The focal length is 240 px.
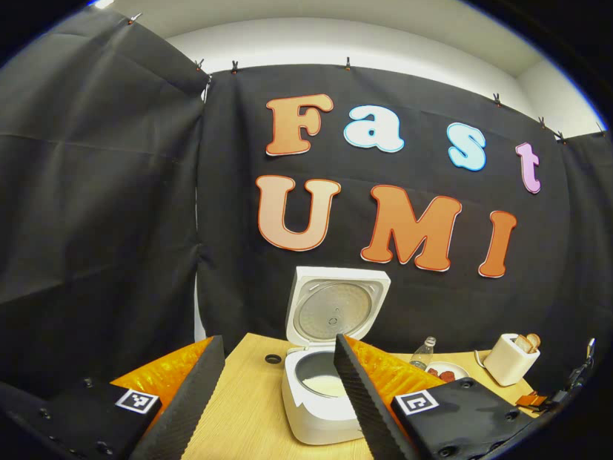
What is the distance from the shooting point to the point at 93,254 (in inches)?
17.01

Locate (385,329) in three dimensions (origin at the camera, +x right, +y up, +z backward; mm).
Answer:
(320, -430, -816)

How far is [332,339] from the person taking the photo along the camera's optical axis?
54.5cm

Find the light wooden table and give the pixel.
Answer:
(249, 448)

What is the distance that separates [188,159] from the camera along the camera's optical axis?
0.869 metres

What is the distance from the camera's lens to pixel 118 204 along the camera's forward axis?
519mm

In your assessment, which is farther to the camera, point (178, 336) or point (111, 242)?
point (178, 336)

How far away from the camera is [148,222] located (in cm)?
66.7

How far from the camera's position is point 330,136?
0.840m

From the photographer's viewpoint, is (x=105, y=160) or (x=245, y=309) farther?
(x=245, y=309)

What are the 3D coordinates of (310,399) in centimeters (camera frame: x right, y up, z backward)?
(1.8, -35.1, -33.1)

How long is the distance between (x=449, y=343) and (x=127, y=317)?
123.7 centimetres

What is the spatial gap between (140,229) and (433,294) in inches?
42.01

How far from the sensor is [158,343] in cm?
69.3

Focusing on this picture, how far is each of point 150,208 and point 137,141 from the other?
264 millimetres

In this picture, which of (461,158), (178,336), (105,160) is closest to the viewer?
(105,160)

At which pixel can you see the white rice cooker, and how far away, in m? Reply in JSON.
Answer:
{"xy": [319, 410], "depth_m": 0.277}

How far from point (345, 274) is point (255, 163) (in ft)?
2.126

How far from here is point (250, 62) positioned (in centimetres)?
88.6
